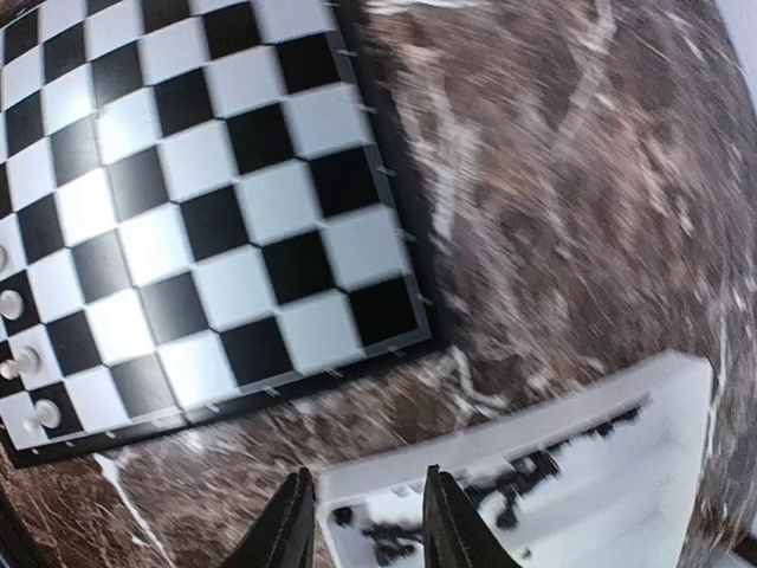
gripper-frame vertical shift to the white compartmented tray at (621, 473): Down 13.5 cm
the white compartmented tray at (621, 473) lateral offset from jaws: Right 18.2 cm
jaw tips to the white compartmented tray at (621, 473) forward along the tool axis: 8.8 cm
